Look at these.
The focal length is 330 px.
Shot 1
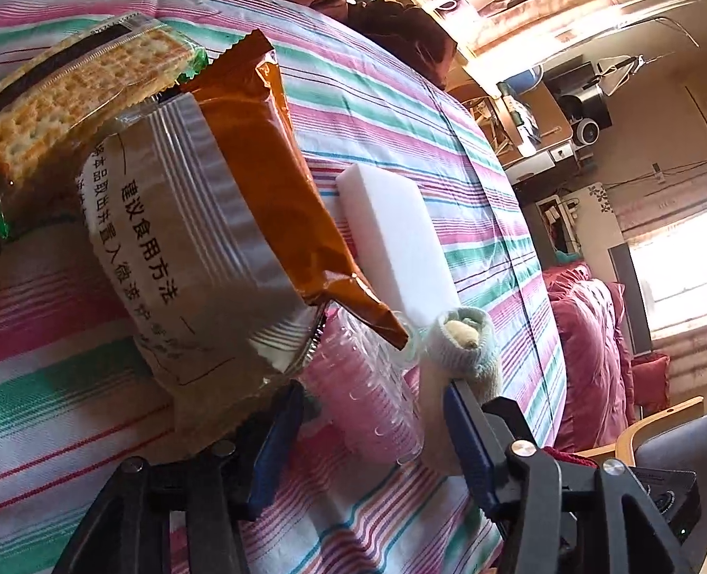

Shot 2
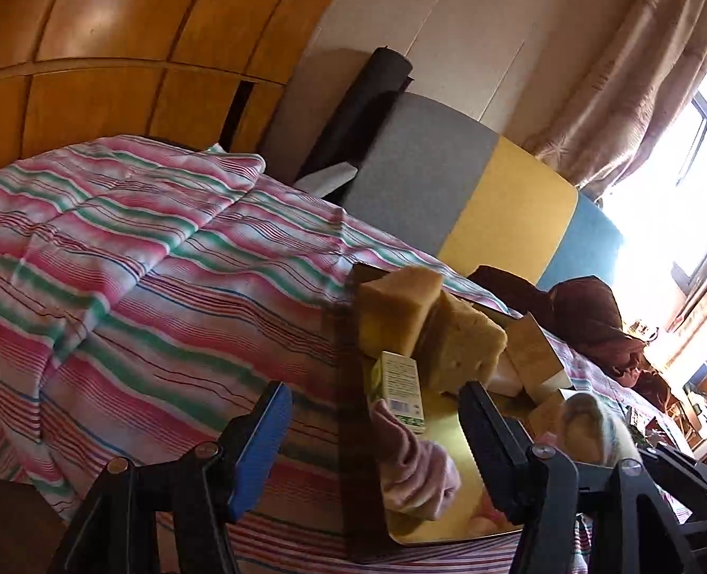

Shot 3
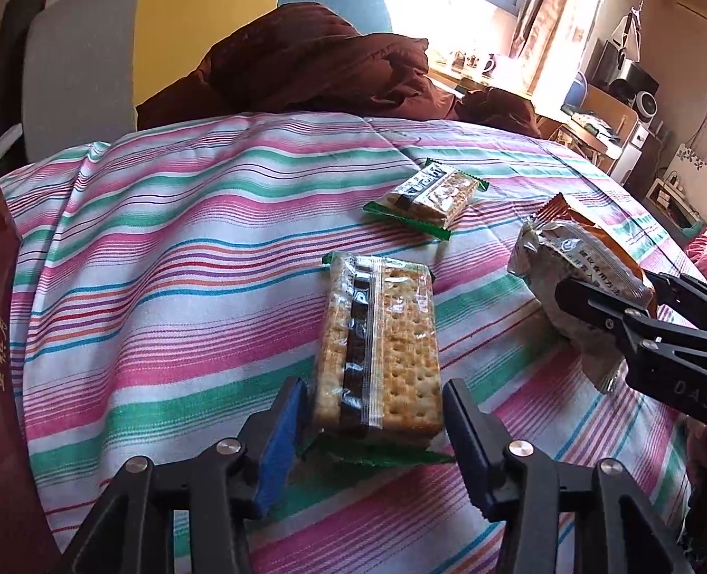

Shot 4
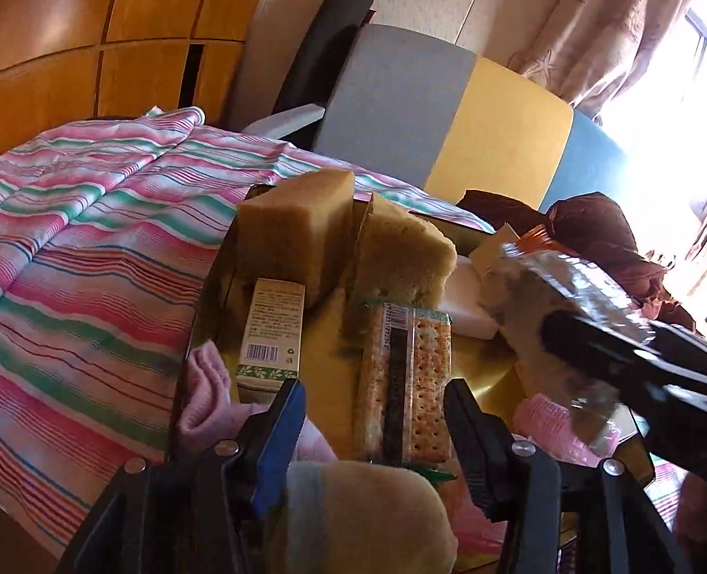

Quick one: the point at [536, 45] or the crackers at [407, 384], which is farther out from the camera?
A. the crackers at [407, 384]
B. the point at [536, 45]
B. the point at [536, 45]
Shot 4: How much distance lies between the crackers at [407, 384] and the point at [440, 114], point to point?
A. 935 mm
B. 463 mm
A. 935 mm
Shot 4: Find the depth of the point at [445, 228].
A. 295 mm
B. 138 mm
A. 295 mm
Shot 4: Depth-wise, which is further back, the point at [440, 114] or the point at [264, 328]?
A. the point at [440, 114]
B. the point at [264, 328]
A. the point at [440, 114]
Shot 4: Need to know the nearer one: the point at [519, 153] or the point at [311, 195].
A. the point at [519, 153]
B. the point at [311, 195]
B. the point at [311, 195]
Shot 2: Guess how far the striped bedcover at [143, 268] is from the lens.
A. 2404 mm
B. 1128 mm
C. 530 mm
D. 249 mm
D. 249 mm
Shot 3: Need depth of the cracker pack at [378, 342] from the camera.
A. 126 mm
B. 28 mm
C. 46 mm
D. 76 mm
A. 126 mm
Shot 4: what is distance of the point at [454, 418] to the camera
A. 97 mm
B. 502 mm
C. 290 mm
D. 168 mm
A. 97 mm
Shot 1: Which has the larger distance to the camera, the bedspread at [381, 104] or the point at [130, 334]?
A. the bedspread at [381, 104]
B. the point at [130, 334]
A. the bedspread at [381, 104]
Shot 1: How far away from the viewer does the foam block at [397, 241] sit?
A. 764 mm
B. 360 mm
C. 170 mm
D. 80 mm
C. 170 mm
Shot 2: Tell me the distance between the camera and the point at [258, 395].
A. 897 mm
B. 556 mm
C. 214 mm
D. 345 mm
C. 214 mm
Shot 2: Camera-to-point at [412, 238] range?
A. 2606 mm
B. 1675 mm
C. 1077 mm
C. 1077 mm
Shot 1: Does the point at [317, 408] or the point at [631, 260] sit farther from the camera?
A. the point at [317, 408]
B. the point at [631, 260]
B. the point at [631, 260]
